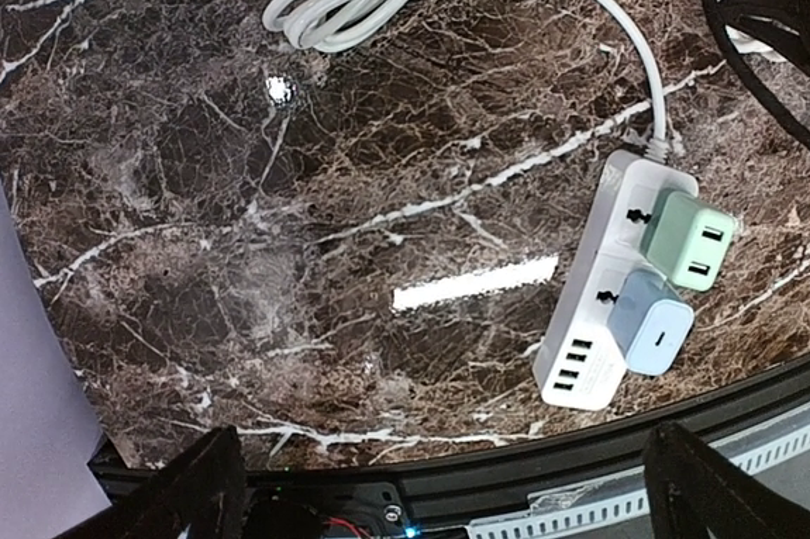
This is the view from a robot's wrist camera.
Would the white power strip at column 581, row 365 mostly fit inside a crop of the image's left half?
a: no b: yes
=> a
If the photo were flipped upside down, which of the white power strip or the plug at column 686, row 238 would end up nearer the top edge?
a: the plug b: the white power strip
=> b
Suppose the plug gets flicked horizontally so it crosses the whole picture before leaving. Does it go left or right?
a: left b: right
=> a
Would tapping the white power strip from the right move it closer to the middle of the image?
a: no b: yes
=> b
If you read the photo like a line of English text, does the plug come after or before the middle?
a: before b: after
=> b
